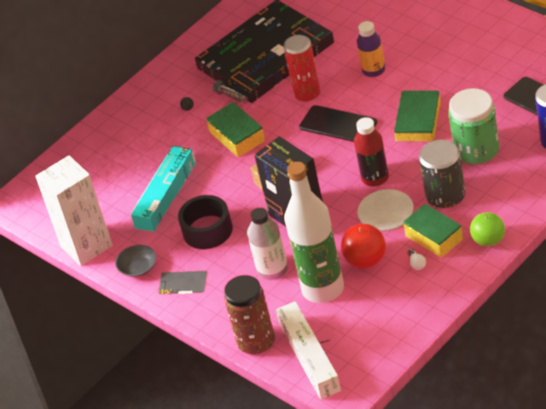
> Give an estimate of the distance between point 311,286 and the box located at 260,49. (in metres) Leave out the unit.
0.67
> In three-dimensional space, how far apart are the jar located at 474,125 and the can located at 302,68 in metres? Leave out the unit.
0.39
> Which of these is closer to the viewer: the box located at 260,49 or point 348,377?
point 348,377
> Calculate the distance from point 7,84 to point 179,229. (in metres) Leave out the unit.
0.43
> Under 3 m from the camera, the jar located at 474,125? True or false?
False
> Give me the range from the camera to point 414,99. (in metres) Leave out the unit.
3.83
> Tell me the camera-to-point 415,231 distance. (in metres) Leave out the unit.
3.58
